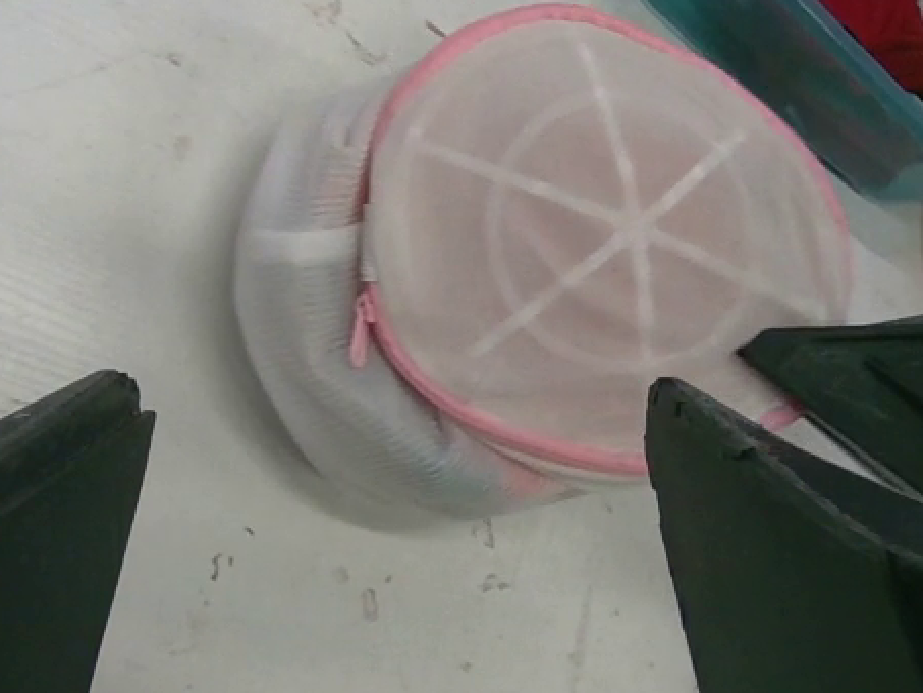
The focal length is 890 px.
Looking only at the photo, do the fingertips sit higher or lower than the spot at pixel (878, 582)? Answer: Higher.
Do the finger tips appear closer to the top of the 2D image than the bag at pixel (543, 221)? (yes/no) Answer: No.
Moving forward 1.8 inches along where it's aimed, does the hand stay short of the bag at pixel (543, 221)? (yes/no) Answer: Yes.
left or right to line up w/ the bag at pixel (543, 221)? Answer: Right.
